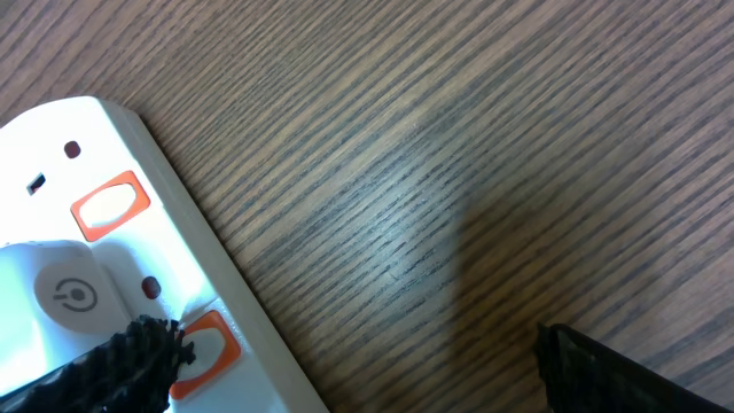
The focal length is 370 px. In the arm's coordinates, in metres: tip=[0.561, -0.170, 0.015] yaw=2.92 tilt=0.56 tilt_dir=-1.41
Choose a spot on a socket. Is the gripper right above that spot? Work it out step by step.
Socket: at (80, 149)
Spot straight below the gripper: (378, 322)
Error right in the image ≈ -0.095 m
Error up in the image ≈ 0.054 m
Image right, in the arm's axes = (cos(yaw), sin(yaw)) = (cos(2.92), sin(2.92)) = (-0.976, 0.220)
Image up, in the arm's axes = (-sin(yaw), cos(yaw)) = (-0.220, -0.976)
Move = error right × image right + error up × image up = -0.095 × (-0.976, 0.220) + 0.054 × (-0.220, -0.976) = (0.081, -0.074) m
Goal = tip + move = (0.561, -0.170) + (0.081, -0.074) = (0.642, -0.244) m
Distance to move = √(0.081² + (-0.074)²) = 0.110 m
Lined up (within 0.02 m)? 0.110 ≥ 0.02, so no
